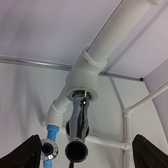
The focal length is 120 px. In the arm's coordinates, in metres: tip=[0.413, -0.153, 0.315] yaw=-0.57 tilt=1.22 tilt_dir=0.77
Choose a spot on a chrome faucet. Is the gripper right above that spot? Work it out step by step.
Chrome faucet: pixel (79, 122)
Going straight down, the gripper lands at: (84, 143)
Offset right in the picture ~ -0.005 m
Offset up in the picture ~ 0.021 m
Picture right, in the arm's axes = (cos(yaw), sin(yaw)) = (cos(-0.57), sin(-0.57)) = (0.842, -0.540)
Picture up, in the arm's axes = (-sin(yaw), cos(yaw)) = (0.540, 0.842)
Move = offset right * picture right + offset up * picture up = -0.005 * (0.842, -0.540) + 0.021 * (0.540, 0.842) = (0.007, 0.020) m
New position = tip + move = (0.413, -0.153) + (0.007, 0.020) = (0.420, -0.133) m
Length of the move = sqrt(0.007**2 + 0.020**2) = 0.021 m
Lined up (within 0.02 m)? 0.021 >= 0.02, so no
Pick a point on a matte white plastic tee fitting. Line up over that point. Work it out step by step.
Matte white plastic tee fitting: pixel (82, 75)
Going straight down, the gripper lands at: (84, 143)
Offset right in the picture ~ -0.010 m
Offset up in the picture ~ 0.072 m
Picture right, in the arm's axes = (cos(yaw), sin(yaw)) = (cos(-0.57), sin(-0.57)) = (0.842, -0.540)
Picture up, in the arm's axes = (-sin(yaw), cos(yaw)) = (0.540, 0.842)
Move = offset right * picture right + offset up * picture up = -0.010 * (0.842, -0.540) + 0.072 * (0.540, 0.842) = (0.030, 0.066) m
New position = tip + move = (0.413, -0.153) + (0.030, 0.066) = (0.443, -0.087) m
Length of the move = sqrt(0.030**2 + 0.066**2) = 0.072 m
Lined up before the move (within 0.02 m)? 0.072 >= 0.02, so no
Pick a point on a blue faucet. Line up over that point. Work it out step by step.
Blue faucet: pixel (52, 133)
Going straight down, the gripper lands at: (84, 143)
Offset right in the picture ~ 0.006 m (as if seen from straight overhead; perspective puts the point's pixel left of the landing spot)
Offset up in the picture ~ 0.043 m
Picture right, in the arm's axes = (cos(yaw), sin(yaw)) = (cos(-0.57), sin(-0.57)) = (0.842, -0.540)
Picture up, in the arm's axes = (-sin(yaw), cos(yaw)) = (0.540, 0.842)
Move = offset right * picture right + offset up * picture up = 0.006 * (0.842, -0.540) + 0.043 * (0.540, 0.842) = (0.028, 0.033) m
New position = tip + move = (0.413, -0.153) + (0.028, 0.033) = (0.441, -0.120) m
Length of the move = sqrt(0.028**2 + 0.033**2) = 0.043 m
Lined up before the move (within 0.02 m)? 0.043 >= 0.02, so no
